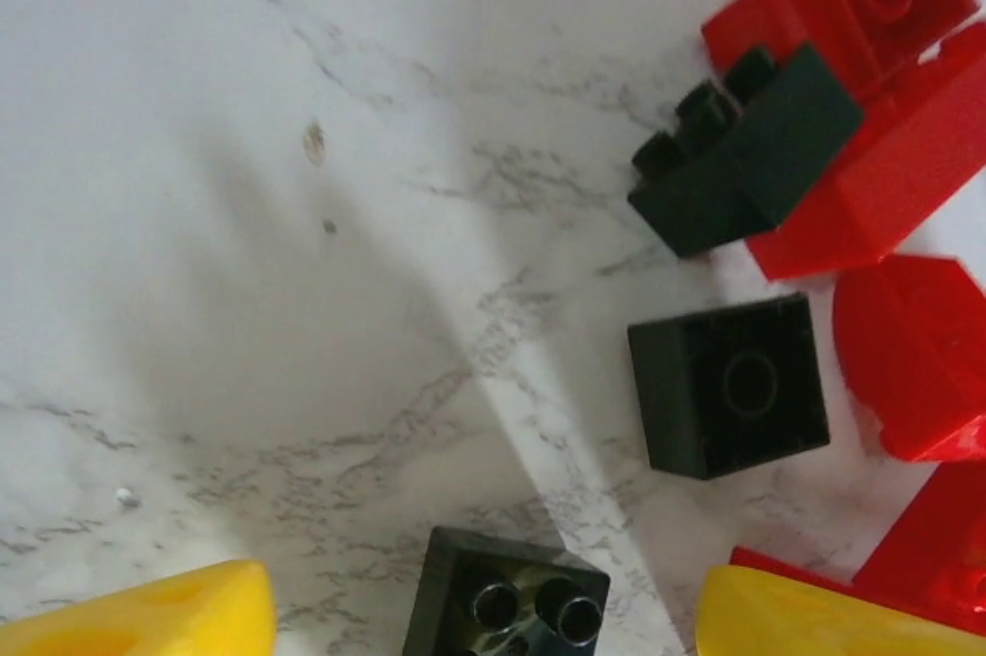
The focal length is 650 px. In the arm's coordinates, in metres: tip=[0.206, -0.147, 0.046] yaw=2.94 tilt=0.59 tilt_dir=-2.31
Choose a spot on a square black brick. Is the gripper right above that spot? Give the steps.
Square black brick: pixel (506, 622)
Where the gripper would land: (450, 562)
Gap right in the image ~ 0.009 m
Gap up in the image ~ -0.010 m
Image right, in the arm's axes = (cos(yaw), sin(yaw)) = (cos(2.94), sin(2.94)) = (-0.980, 0.200)
Image up, in the arm's axes = (-sin(yaw), cos(yaw)) = (-0.200, -0.980)
Move = gap right * image right + gap up * image up = 0.009 * (-0.980, 0.200) + (-0.010) * (-0.200, -0.980) = (-0.007, 0.012) m
New position = tip + move = (0.206, -0.147) + (-0.007, 0.012) = (0.199, -0.135) m
Length of the move = sqrt((-0.007)**2 + 0.012**2) = 0.014 m
Lined up (within 0.02 m)? 0.014 < 0.02, so yes
